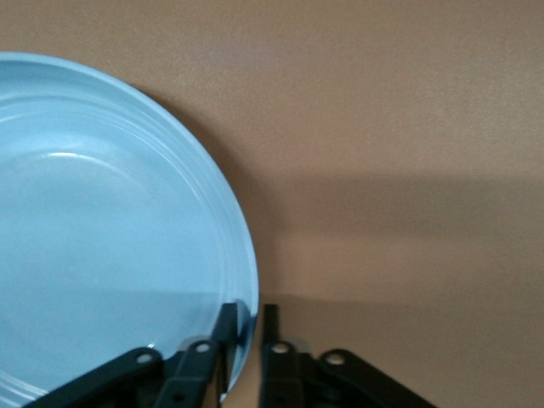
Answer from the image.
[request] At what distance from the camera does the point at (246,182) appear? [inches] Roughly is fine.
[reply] Depth: 6 in.
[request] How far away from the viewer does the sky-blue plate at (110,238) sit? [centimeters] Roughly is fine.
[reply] 16 cm from the camera.
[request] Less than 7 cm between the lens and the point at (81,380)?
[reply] No.
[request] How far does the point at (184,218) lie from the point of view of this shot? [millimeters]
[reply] Around 158 mm.
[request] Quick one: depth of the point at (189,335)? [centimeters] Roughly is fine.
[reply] Approximately 17 cm.
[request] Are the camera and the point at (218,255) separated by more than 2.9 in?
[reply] Yes.
